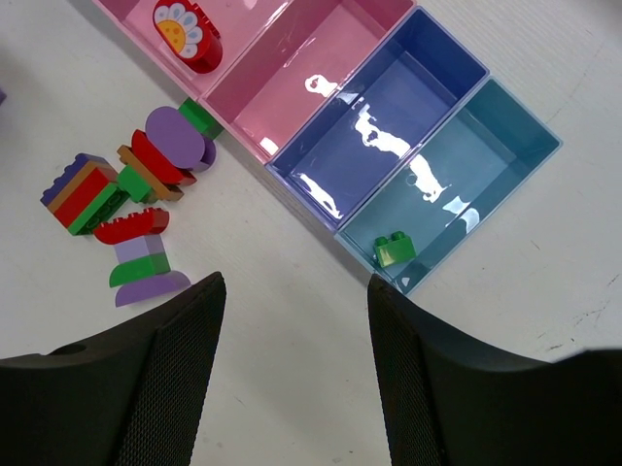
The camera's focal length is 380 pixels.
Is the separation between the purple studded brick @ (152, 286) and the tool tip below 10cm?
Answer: no
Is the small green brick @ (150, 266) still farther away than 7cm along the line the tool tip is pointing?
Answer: yes
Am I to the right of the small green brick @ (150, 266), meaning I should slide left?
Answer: yes
